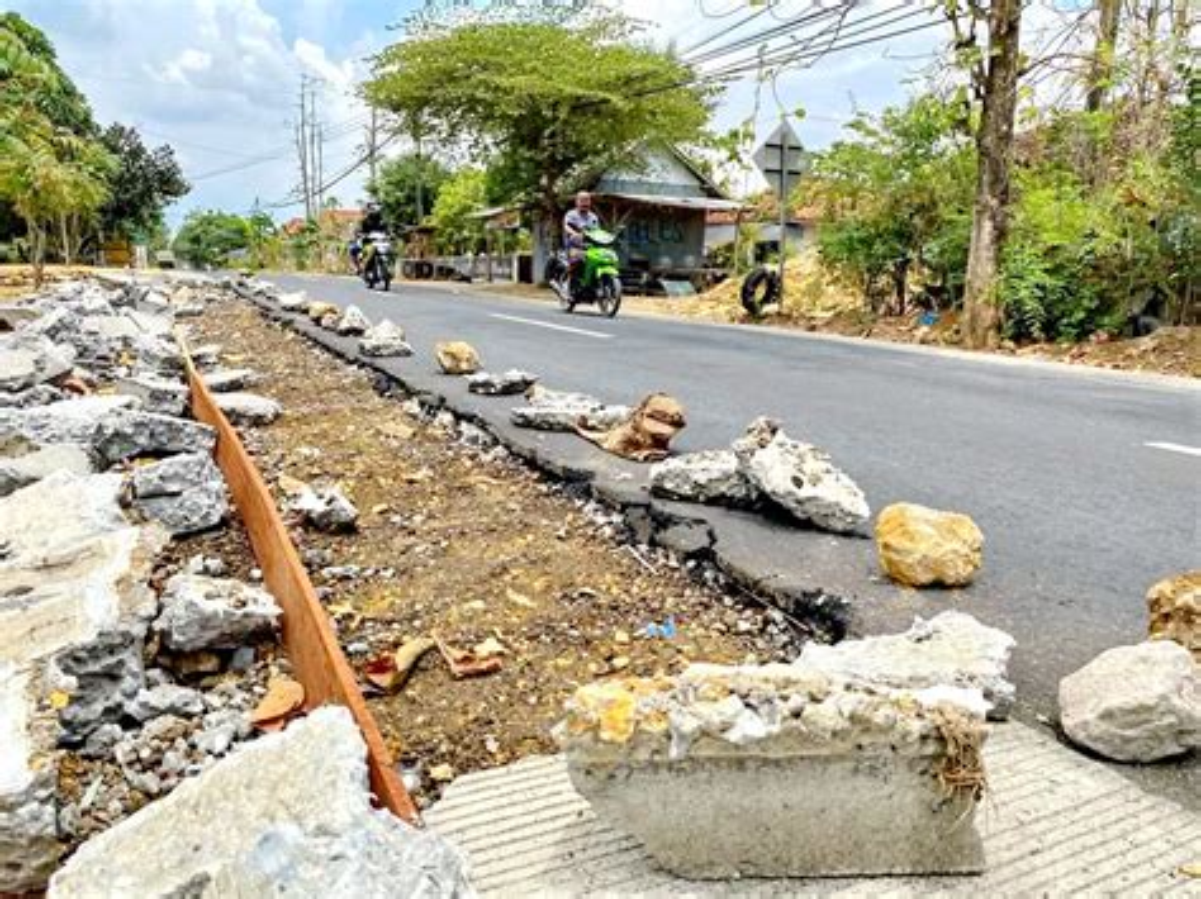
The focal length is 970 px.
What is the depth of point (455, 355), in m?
6.496
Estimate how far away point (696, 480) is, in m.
3.357
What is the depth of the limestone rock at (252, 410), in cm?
524.2
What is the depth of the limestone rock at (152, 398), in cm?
536.7
